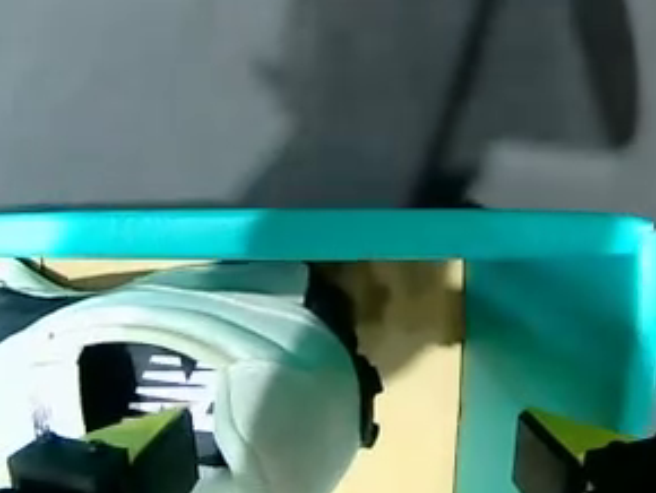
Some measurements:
Give the depth of the surface at x=437, y=419 relative to the camera. I need it in centimeters. A rough figure will do. Number only. -> 22
Calculate the distance from the surface at x=193, y=152 to the surface at x=292, y=392. I need it in centimeters. A rough figure will do. Number only. -> 15
Need depth of the surface at x=121, y=247 from the camera. I need it in centimeters. A rough figure will do. Number only. -> 8
Is the surface at x=292, y=392 farther from the camera than the surface at x=236, y=206, or is it the other way around? -> surface at x=236, y=206
